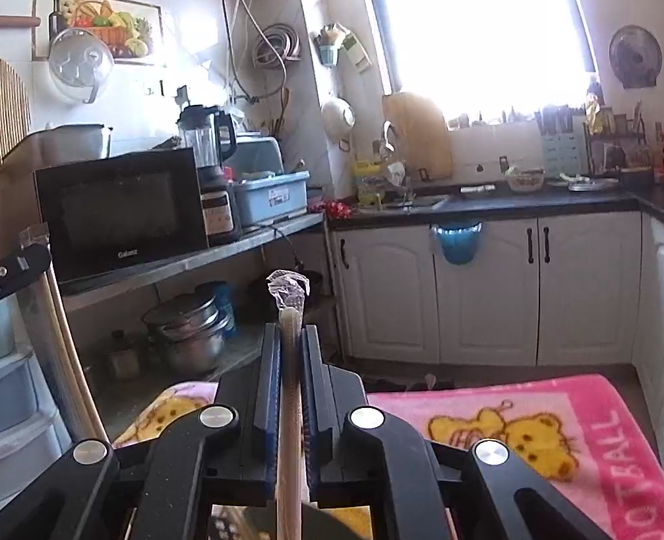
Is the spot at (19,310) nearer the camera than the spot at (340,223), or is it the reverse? the spot at (19,310)
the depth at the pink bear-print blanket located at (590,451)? 1.3 ft
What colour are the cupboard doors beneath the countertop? The cupboard doors are white.
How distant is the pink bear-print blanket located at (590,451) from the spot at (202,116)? 4.2 ft
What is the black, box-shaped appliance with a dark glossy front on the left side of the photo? It is a microwave oven.
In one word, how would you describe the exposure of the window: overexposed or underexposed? Overexposed
